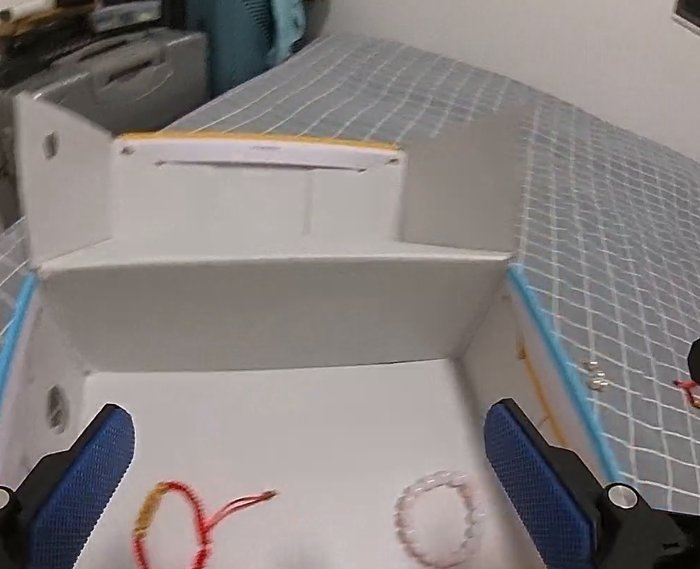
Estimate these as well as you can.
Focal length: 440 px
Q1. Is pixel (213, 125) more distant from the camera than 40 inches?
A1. no

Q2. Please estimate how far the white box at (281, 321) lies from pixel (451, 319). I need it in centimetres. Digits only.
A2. 13.6

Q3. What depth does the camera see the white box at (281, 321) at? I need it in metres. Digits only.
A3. 0.305

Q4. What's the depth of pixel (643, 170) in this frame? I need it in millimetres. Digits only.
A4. 872

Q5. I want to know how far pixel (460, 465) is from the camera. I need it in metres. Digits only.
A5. 0.313

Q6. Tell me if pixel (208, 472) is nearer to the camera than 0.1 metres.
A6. no

